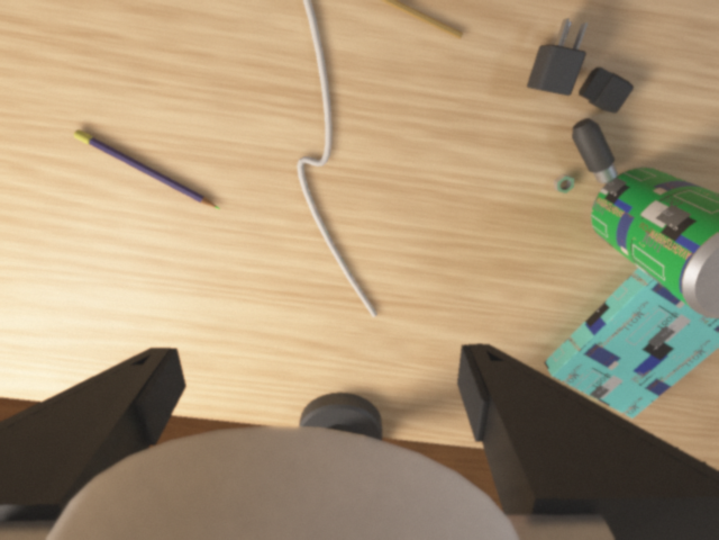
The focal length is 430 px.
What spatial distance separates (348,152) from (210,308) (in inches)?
7.67

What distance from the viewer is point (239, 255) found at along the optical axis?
37.6 centimetres

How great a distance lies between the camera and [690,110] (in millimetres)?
320

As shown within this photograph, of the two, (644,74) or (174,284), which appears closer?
(644,74)

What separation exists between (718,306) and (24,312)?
551 millimetres

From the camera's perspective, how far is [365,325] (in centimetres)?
40.9

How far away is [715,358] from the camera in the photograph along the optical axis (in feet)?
1.395

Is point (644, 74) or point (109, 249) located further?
point (109, 249)

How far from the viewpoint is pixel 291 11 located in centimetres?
29.2

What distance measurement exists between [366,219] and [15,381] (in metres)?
0.403

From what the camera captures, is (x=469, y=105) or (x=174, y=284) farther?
(x=174, y=284)

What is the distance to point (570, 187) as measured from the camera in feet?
1.116

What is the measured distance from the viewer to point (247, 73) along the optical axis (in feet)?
1.016

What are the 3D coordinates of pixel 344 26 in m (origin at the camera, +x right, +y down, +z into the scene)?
(-0.010, -0.168, 0.296)

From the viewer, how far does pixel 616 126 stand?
1.068ft

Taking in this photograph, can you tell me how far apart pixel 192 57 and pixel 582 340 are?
402 millimetres

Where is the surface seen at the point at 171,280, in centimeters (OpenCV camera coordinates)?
(-17.0, 1.0, 38.7)
